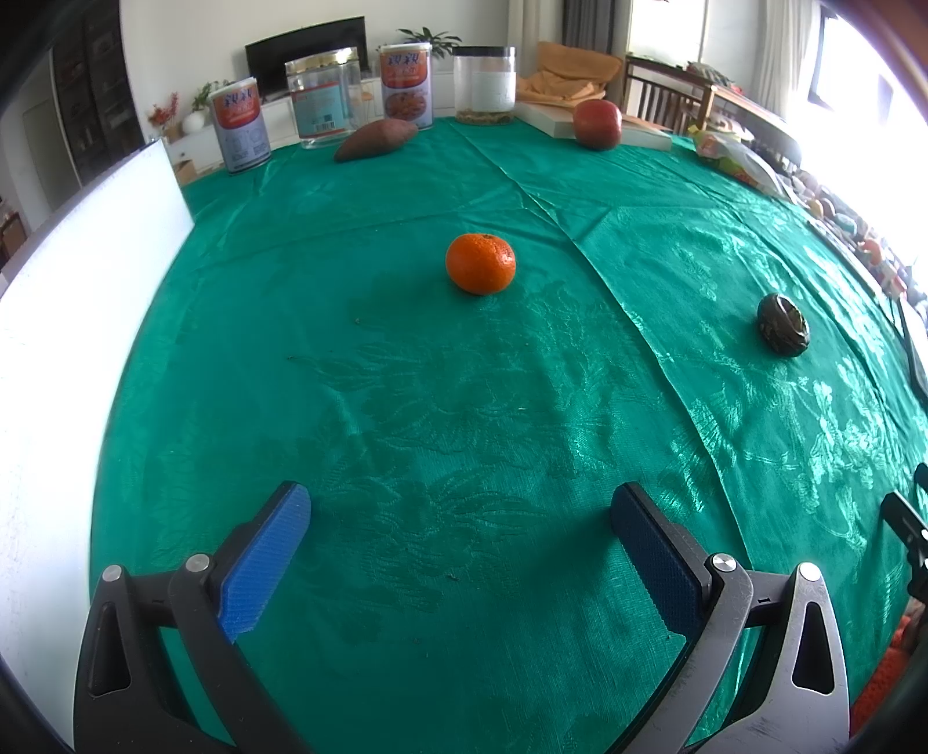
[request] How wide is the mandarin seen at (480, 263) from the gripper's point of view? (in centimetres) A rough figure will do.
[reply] Just about 3 cm.
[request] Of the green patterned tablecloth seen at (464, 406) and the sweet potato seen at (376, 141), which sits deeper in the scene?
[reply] I think the sweet potato.
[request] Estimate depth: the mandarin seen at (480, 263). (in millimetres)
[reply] Maybe 155 mm.
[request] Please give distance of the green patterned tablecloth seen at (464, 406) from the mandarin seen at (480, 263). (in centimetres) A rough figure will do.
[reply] ~7 cm
